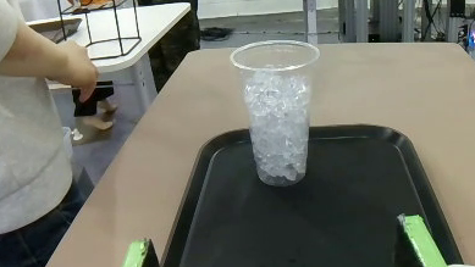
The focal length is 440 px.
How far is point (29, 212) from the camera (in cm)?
54.1
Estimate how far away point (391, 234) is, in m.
0.408
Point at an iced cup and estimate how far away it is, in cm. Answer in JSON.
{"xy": [275, 68], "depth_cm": 41.9}
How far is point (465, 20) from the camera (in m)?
2.605
